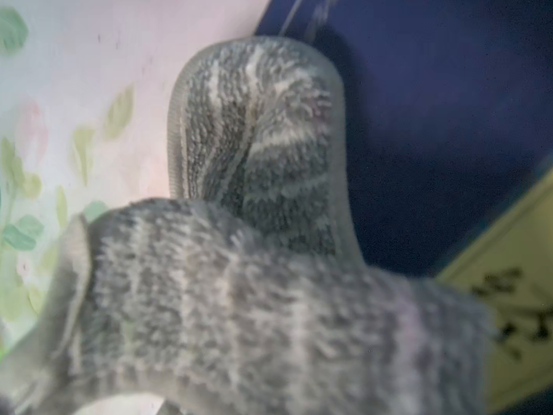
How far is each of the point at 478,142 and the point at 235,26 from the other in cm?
8.9

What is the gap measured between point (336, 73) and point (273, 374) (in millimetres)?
75

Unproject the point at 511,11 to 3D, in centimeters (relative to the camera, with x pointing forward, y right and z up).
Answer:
(7.0, 5.7, 4.5)

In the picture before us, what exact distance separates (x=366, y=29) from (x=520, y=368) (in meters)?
0.10

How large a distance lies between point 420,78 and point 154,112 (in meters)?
0.10

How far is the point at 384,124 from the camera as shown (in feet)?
0.27

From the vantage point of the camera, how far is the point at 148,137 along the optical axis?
0.12 m

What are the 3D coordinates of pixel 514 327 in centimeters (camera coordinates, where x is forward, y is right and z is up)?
(8.0, 6.5, -3.1)

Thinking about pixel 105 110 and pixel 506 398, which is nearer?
pixel 506 398

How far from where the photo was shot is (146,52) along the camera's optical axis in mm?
114

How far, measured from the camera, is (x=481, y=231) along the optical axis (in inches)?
3.13

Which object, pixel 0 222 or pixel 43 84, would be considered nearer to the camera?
pixel 43 84

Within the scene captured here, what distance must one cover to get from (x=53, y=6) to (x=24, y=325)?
20.0 cm

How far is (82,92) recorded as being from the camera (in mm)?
130

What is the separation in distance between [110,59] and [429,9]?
0.443 feet

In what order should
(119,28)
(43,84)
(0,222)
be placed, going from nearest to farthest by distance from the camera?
(119,28)
(43,84)
(0,222)

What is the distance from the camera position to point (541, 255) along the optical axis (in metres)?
0.08

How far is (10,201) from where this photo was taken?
0.538ft

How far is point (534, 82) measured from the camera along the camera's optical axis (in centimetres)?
7.1

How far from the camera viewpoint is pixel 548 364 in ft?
0.26

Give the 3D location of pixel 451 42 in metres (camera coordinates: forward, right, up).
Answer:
(0.075, 0.046, 0.041)

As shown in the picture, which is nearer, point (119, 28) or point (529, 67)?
point (529, 67)

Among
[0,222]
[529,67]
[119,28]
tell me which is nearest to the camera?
[529,67]
